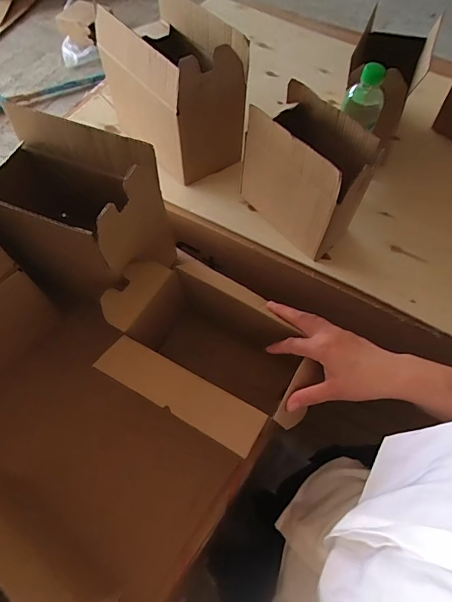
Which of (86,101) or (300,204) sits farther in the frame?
(86,101)

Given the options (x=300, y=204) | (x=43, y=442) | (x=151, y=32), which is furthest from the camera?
(x=151, y=32)

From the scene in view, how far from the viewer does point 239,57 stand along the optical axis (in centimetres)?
62.6

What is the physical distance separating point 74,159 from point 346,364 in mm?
446

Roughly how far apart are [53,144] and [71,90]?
2.12 metres

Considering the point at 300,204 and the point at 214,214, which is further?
the point at 214,214

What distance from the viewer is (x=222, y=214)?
73.3cm

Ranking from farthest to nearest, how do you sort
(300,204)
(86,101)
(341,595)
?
(86,101) → (300,204) → (341,595)

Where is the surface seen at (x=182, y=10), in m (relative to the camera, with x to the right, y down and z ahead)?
(-0.069, -0.467, 0.640)

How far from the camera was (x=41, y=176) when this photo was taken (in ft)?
2.10

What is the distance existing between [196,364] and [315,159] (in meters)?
0.32

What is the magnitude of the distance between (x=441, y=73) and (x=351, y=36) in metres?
0.28

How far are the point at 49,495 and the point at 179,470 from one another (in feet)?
0.55

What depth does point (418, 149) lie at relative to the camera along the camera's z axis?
0.82m

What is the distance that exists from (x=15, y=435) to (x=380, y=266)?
597mm

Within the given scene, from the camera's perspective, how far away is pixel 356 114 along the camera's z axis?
667 mm

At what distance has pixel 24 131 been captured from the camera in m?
0.54

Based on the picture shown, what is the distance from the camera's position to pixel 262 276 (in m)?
0.73

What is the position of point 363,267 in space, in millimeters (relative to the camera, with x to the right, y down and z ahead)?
(227, -56, 658)

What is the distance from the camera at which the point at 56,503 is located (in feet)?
1.69

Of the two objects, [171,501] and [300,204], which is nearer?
[171,501]

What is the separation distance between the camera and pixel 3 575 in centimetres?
32.3

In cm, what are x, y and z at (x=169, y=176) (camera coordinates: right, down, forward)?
(-10.9, -24.2, 77.4)
